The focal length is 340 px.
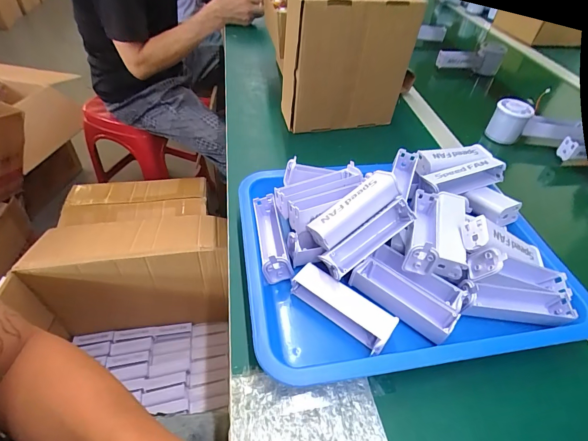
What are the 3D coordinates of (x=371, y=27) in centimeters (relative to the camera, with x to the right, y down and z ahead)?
(11.2, -28.1, 49.7)

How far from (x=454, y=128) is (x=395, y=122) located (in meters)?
0.489

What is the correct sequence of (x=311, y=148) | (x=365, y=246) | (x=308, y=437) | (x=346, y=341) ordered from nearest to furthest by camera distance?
(x=308, y=437)
(x=346, y=341)
(x=365, y=246)
(x=311, y=148)

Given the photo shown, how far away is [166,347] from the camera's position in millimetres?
959

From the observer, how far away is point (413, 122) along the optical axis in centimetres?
65.0

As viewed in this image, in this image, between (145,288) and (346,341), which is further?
(145,288)

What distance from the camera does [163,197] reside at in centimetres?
99.1

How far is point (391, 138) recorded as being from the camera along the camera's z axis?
65.6 centimetres

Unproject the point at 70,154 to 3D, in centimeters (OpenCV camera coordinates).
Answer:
(-107.2, -31.8, 164.0)

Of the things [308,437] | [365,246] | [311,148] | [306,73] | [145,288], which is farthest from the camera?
[145,288]

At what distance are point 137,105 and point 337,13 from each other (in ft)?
2.635

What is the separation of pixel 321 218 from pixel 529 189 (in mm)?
502

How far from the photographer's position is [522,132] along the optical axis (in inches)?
24.08

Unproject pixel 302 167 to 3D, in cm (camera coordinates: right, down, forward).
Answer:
(1.0, -6.6, 42.3)

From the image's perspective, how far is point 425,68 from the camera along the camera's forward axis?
116.1 centimetres

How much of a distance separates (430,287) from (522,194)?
0.441 meters

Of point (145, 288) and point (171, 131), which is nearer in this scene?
point (145, 288)

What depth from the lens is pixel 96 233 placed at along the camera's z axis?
0.863 meters

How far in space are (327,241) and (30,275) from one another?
731 mm

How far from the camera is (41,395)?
0.878 feet

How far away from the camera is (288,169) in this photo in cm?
42.8

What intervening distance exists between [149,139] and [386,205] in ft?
3.231

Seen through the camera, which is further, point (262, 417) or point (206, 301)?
point (206, 301)
